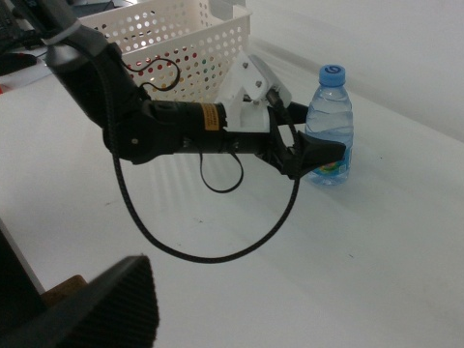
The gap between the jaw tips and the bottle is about 43.6 centimeters.
